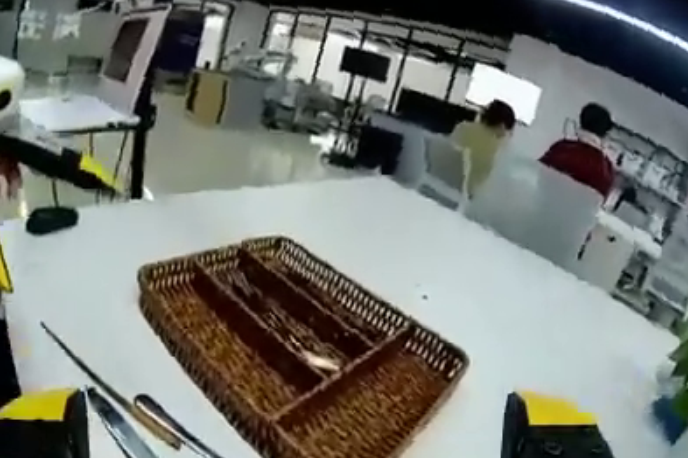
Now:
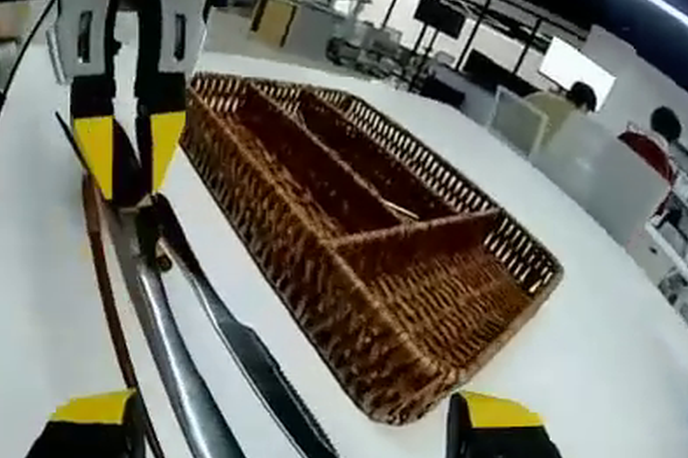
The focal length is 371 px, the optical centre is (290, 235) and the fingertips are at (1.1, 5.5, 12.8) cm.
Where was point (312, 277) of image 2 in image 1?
[267, 436]
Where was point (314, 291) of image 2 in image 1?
[270, 442]
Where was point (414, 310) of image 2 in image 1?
[345, 431]
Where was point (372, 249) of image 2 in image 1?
[303, 405]
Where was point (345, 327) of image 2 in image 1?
out of view
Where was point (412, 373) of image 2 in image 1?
out of view
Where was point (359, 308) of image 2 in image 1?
[297, 455]
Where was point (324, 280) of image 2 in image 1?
[275, 438]
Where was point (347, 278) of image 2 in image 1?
[287, 441]
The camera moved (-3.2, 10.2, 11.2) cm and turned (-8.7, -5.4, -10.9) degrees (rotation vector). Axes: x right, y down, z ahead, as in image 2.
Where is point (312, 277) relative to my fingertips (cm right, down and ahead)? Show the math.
In image 1: (267, 436)
Lens distortion: too large to triangulate
Estimated depth ~ 19.6 cm
Right of the camera = (x - centre x) * depth / focal length = (312 - 290) * 19.6 / 371 = 1.2 cm
Down from the camera = (y - centre y) * depth / focal length = (277 - 235) * 19.6 / 371 = 2.2 cm
Offset = (right, down, depth) - fingertips = (1.2, 2.2, 19.6) - (1.1, 5.5, 12.8) = (0.1, -3.3, 6.8) cm
Between the fingers? no
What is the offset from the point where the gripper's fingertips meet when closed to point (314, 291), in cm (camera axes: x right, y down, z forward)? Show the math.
In image 1: (270, 442)
Lens distortion: too large to triangulate
Estimated depth ~ 19.6 cm
Right of the camera = (x - centre x) * depth / focal length = (314 - 290) * 19.6 / 371 = 1.3 cm
Down from the camera = (y - centre y) * depth / focal length = (291 - 235) * 19.6 / 371 = 3.0 cm
Offset = (right, down, depth) - fingertips = (1.3, 3.0, 19.6) - (1.1, 5.5, 12.8) = (0.2, -2.5, 6.8) cm
Between the fingers? no
